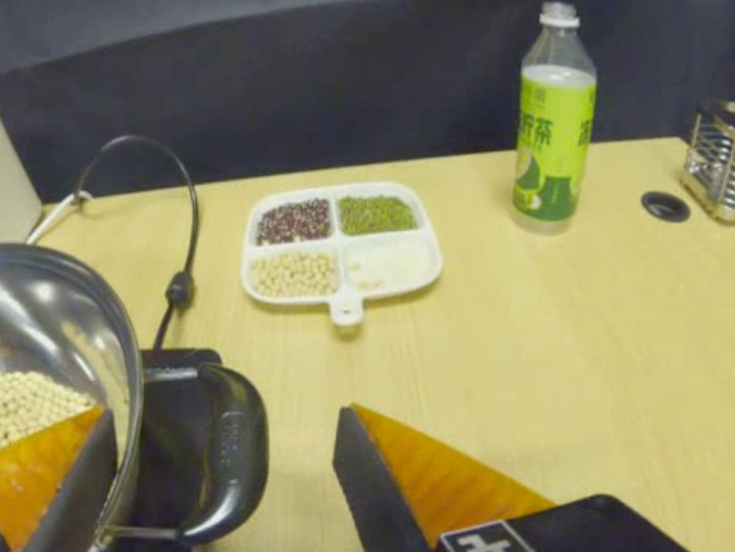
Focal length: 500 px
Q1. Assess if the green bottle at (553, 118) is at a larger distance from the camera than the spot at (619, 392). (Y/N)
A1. Y

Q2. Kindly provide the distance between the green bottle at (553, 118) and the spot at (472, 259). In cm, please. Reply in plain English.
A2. The Euclidean distance from the green bottle at (553, 118) to the spot at (472, 259) measures 14.6 cm.

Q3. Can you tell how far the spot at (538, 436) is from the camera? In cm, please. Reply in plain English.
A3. The spot at (538, 436) has a depth from the camera of 27.7 cm.

